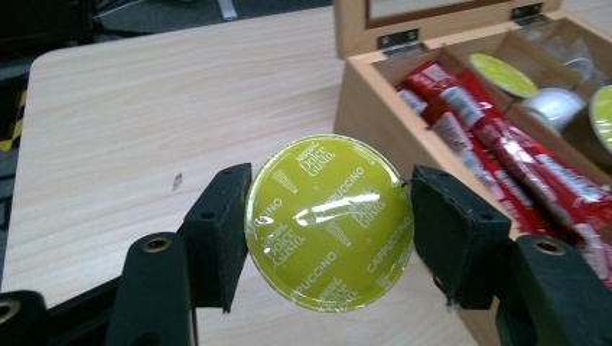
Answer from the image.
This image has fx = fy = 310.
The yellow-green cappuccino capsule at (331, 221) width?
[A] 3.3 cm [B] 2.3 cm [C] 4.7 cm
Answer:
C
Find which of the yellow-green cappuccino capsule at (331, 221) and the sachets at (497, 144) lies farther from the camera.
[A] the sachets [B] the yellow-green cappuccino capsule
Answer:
A
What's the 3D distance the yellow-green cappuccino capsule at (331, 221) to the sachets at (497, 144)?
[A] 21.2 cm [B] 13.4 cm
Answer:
B
